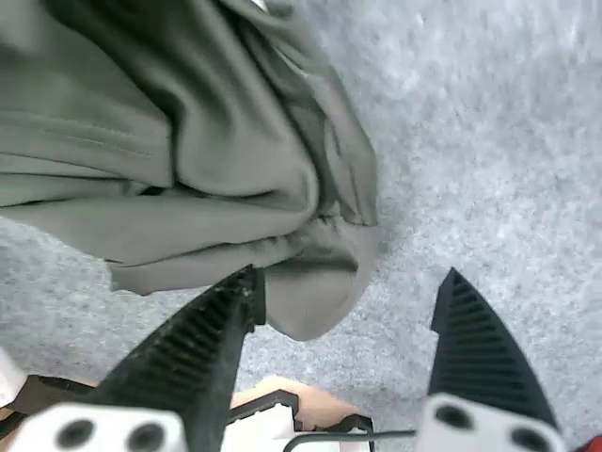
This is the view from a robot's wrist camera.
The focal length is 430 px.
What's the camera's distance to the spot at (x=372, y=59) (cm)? 15.4
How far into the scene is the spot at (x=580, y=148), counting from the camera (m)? 0.174
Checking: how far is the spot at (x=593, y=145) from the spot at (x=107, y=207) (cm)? 20.1
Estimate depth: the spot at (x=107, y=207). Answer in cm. 17.9
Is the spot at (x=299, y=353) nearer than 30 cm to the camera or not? yes
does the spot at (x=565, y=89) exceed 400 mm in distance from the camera no
